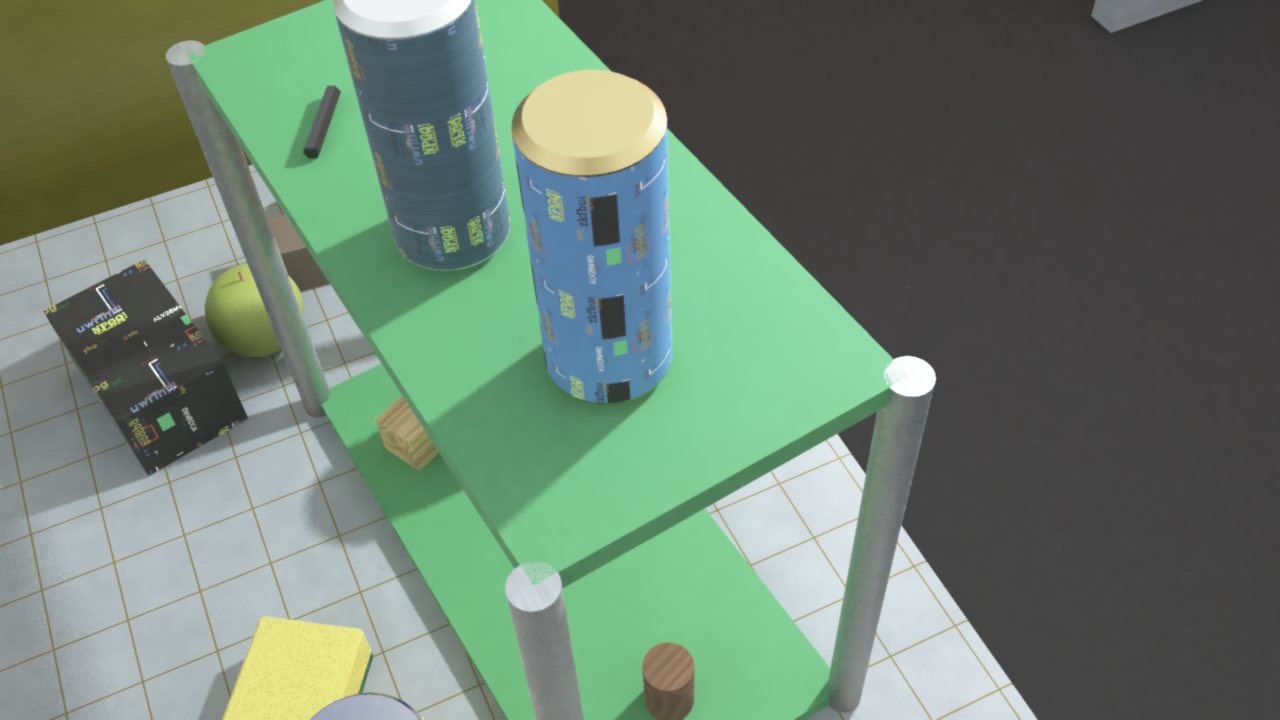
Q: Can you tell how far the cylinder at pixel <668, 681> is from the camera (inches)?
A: 28.6 inches.
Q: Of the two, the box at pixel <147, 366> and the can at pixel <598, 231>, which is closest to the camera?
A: The can.
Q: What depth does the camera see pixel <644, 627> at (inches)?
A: 31.3 inches.
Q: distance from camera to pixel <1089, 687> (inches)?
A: 63.3 inches.
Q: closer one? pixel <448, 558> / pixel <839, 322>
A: Pixel <839, 322>.
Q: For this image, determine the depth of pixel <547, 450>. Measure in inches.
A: 20.3 inches.
